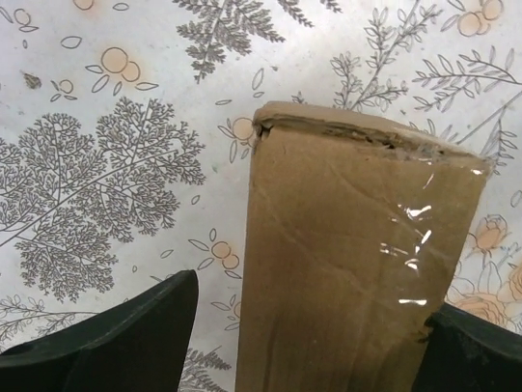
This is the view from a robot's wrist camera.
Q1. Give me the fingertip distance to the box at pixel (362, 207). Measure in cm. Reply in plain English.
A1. From the fingertips, the distance to the box at pixel (362, 207) comes to 7.1cm.

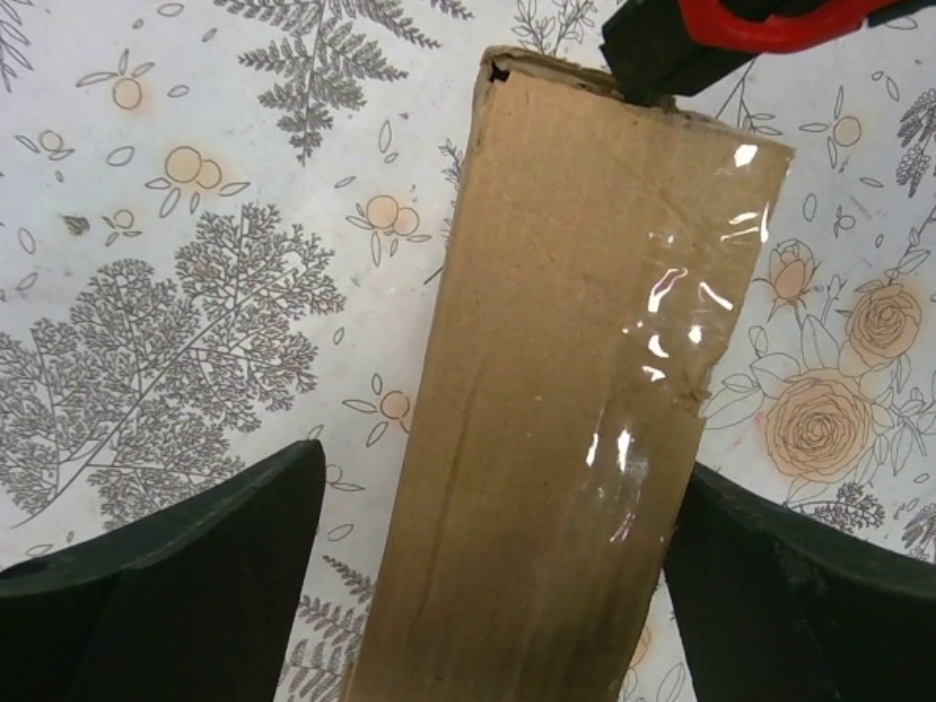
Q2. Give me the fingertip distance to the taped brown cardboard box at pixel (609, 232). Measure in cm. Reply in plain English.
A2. From the fingertips, the distance to the taped brown cardboard box at pixel (609, 232) comes to 6.8cm.

